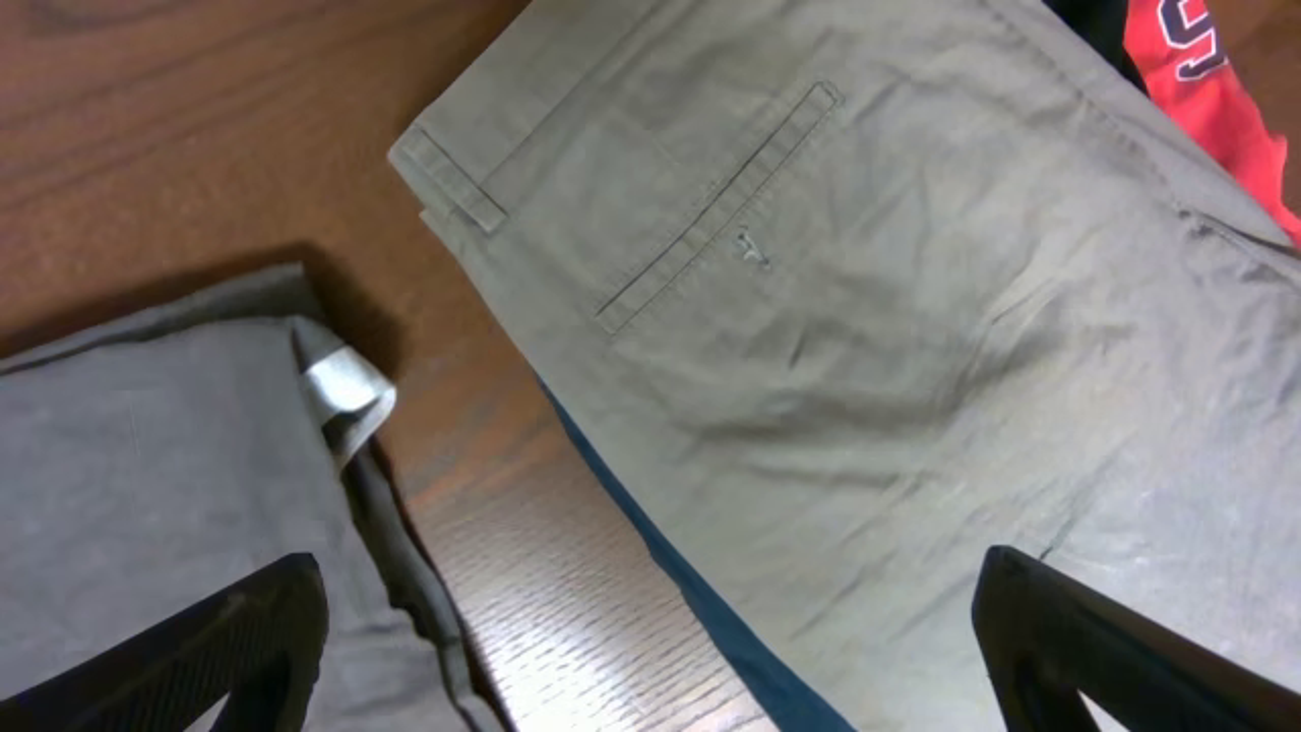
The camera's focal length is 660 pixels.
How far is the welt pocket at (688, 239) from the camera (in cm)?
27.0
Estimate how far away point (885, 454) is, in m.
0.29
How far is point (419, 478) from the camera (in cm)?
29.3
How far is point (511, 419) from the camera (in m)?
0.30
